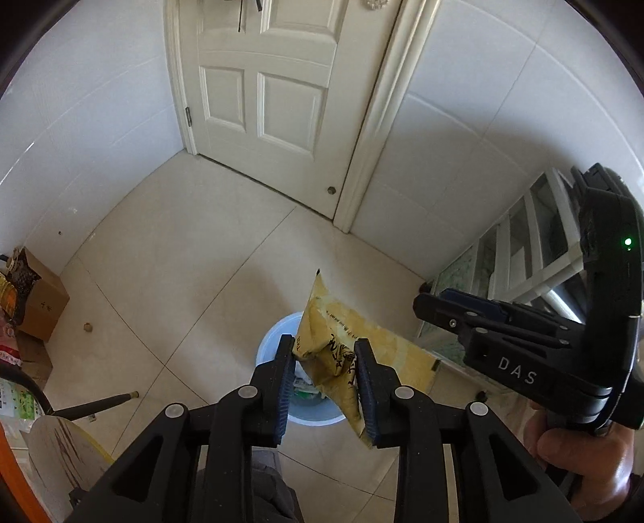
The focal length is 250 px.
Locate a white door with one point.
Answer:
[266,81]

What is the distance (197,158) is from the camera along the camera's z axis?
3.106ft

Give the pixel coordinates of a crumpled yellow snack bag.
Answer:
(354, 350)

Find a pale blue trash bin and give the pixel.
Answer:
[270,346]

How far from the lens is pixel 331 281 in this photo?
2.662 ft
